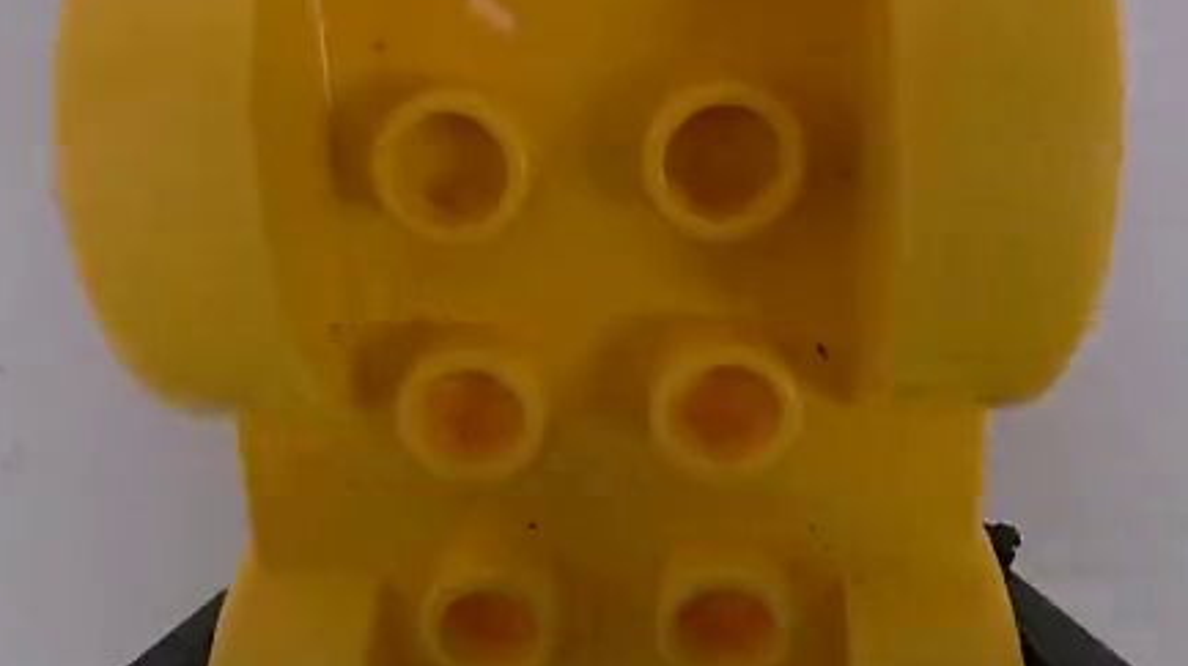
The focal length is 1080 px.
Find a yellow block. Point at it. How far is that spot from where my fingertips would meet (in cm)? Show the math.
Where the fingertips would meet: pixel (616, 631), depth ≈ 9.5 cm
Yellow block: pixel (591, 135), depth ≈ 6.7 cm
Ahead = object depth - fingertip depth = 6.7 - 9.5 = -2.8 cm
Right of the fingertips ≈ -0.2 cm
Down from the fingertips ≈ -4.1 cm
Total distance = sqrt(ahead^2 + right^2 + down^2) = sqrt((-2.8)^2 + (-0.2)^2 + (-4.1)^2) = 5.0 cm
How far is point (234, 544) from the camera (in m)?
0.130
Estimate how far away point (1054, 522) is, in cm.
12.2
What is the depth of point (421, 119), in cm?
6.4
